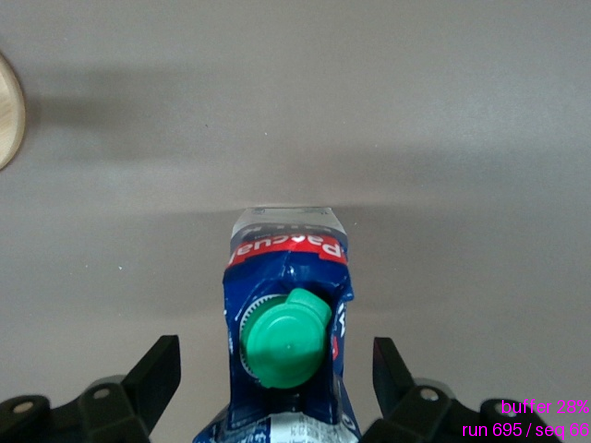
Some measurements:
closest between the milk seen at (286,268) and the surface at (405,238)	The milk seen at (286,268).
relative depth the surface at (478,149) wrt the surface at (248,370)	17.9 centimetres.
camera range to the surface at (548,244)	33.0 centimetres.
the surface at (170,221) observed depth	31.3 centimetres.
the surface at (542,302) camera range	34.4 centimetres.
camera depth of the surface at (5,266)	31.7 centimetres.
